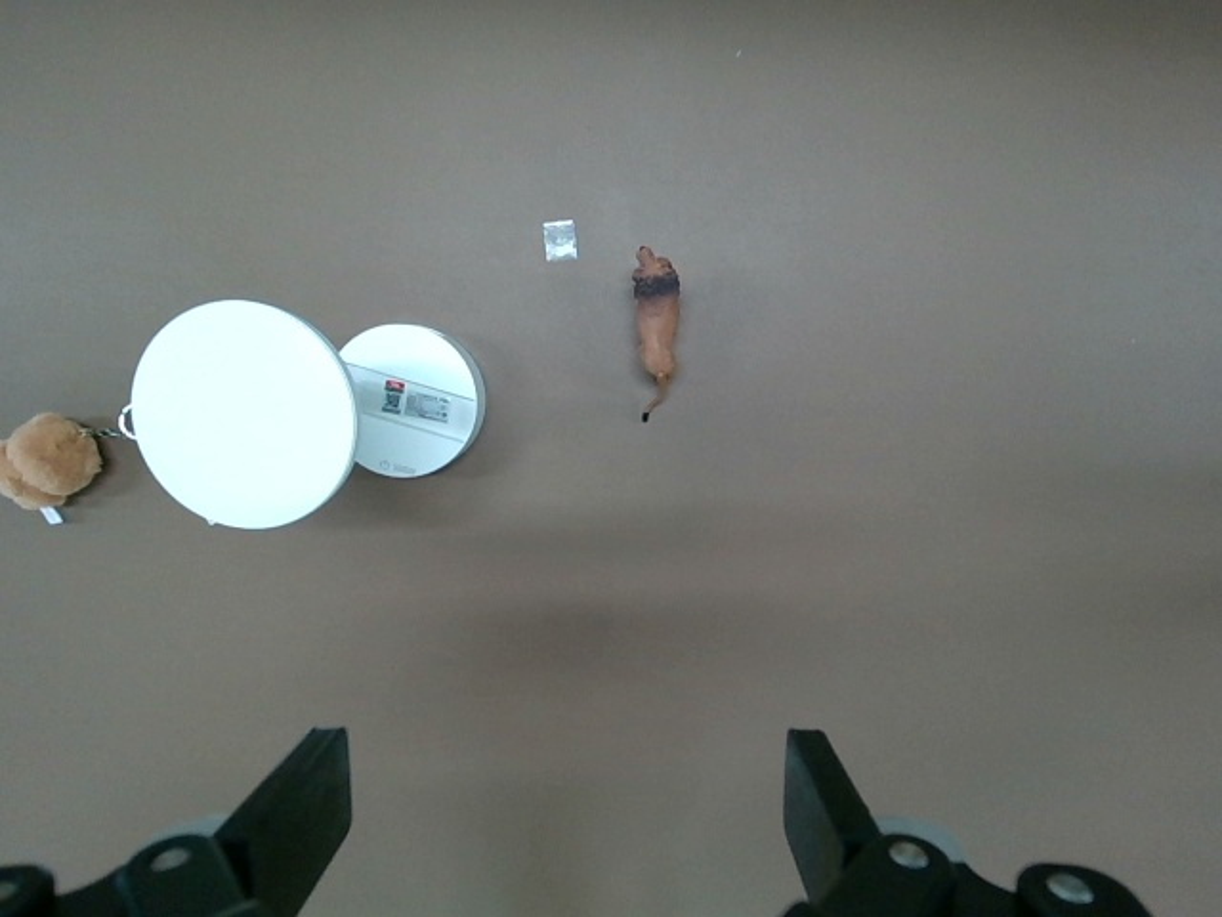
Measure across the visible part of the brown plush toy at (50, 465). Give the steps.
Physical span: about 7.5 cm
Edge pixels: (50, 413), (50, 507)
Span in pixels = 507 - 413 = 94 px
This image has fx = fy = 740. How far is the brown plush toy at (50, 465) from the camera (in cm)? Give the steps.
Depth = focal length * physical span / span in pixels = 740 * 7.5 / 94 = 59.0 cm
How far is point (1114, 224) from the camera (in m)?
0.576
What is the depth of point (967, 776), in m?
0.643
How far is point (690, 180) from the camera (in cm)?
57.2
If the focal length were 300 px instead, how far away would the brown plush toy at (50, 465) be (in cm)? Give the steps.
Depth = focal length * physical span / span in pixels = 300 * 7.5 / 94 = 23.9 cm
